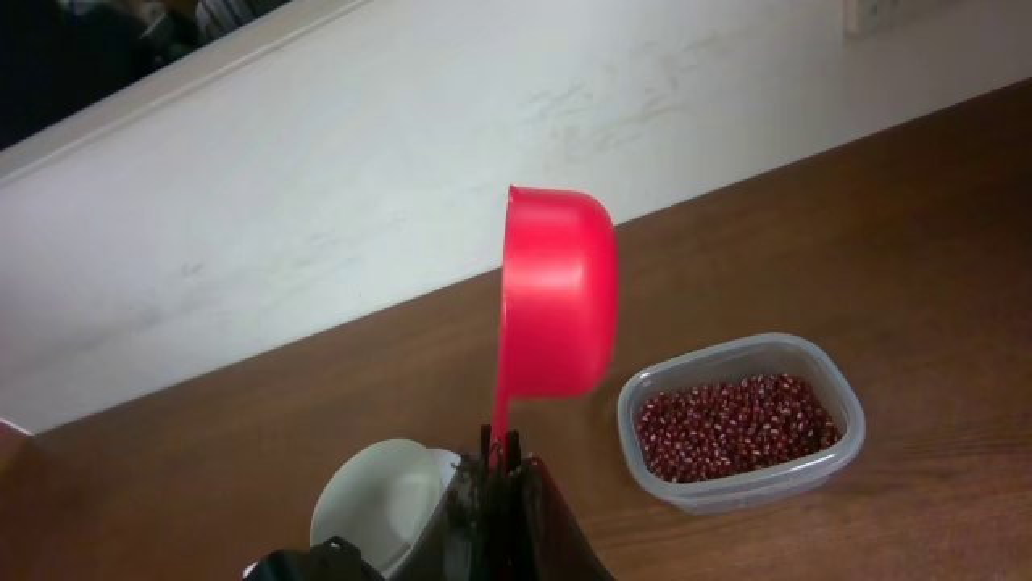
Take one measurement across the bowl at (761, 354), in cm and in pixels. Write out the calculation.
Actual size ≈ 16.2 cm
Opposite edges: (626, 456), (852, 392)
Size in pixels = √((852 - 626)² + (456 - 392)²) = 235 px
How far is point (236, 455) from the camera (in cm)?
67.3
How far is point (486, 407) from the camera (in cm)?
57.2
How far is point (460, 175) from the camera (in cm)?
65.9
